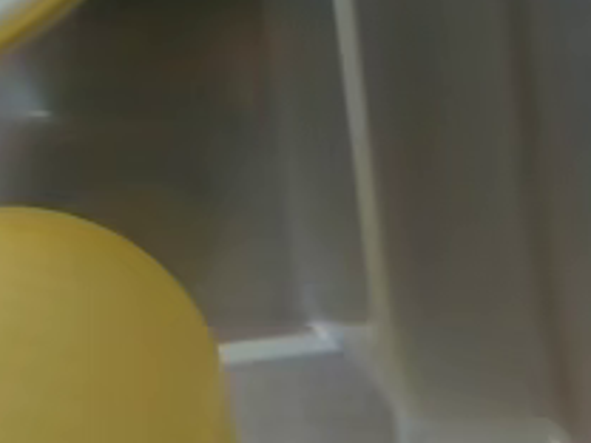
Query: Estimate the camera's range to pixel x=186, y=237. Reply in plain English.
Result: The depth of pixel x=186, y=237 is 18.2 centimetres.
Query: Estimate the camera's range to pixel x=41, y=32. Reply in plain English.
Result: The depth of pixel x=41, y=32 is 17.8 centimetres.
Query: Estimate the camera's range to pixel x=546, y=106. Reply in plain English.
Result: The depth of pixel x=546, y=106 is 18.2 centimetres.
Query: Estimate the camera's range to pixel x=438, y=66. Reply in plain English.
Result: The depth of pixel x=438, y=66 is 18.1 centimetres.
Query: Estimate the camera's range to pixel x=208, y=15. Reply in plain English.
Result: The depth of pixel x=208, y=15 is 17.9 centimetres.
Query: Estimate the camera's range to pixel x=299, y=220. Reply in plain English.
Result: The depth of pixel x=299, y=220 is 18.3 centimetres.
